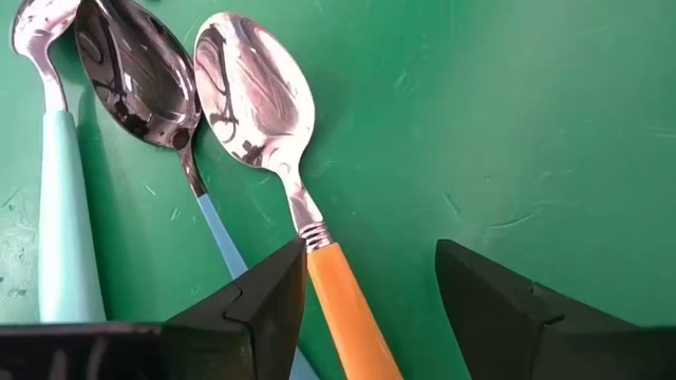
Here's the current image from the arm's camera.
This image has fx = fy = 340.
The orange-handled spoon seen at (277,158) sits 0.050 metres from the gripper's fingertips.
The left/right displacement of the teal-handled spoon seen at (58,212) relative to the tool tip is 0.124 metres to the left.
From the end effector fingertips to the light-blue handle seen at (221,234) it is 0.060 metres.
The forward offset of the teal-handled spoon seen at (58,212) from the gripper's fingertips along the tool axis is 0.028 metres.
